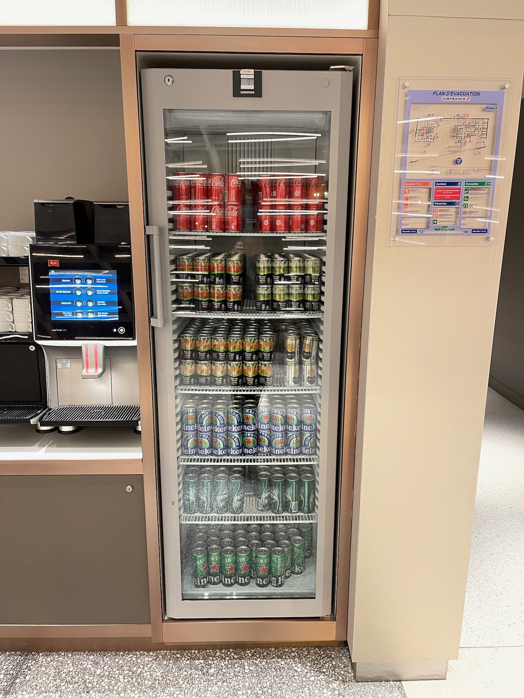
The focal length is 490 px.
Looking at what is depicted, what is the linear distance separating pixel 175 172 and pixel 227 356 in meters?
0.75

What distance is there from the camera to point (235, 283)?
196 centimetres

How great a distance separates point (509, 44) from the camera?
1.53 metres

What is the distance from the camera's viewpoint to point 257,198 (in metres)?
1.93

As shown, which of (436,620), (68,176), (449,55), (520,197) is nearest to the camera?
(449,55)

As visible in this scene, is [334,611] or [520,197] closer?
[334,611]

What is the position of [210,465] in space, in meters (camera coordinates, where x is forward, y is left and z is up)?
(2.18, 0.23, -0.52)

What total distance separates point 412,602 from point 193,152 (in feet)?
6.40

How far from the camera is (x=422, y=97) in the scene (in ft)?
5.10

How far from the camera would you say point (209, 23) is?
5.28ft

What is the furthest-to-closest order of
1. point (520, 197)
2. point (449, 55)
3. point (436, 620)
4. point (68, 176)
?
point (520, 197) → point (68, 176) → point (436, 620) → point (449, 55)

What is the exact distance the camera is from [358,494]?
1.86 metres

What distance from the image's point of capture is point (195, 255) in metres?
1.96

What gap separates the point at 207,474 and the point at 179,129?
4.63 ft

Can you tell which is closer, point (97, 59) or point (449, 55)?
point (449, 55)

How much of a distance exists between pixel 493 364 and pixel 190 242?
15.0 ft

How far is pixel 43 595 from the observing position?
79.7 inches

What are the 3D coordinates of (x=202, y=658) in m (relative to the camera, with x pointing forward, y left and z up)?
(2.10, 0.26, -1.33)

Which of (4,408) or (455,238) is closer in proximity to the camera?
(455,238)

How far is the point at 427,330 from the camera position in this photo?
5.61ft

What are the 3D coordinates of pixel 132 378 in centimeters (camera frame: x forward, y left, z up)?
(216, 57, -13)

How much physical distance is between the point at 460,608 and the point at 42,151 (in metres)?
2.67

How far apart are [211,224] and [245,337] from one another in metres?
0.48
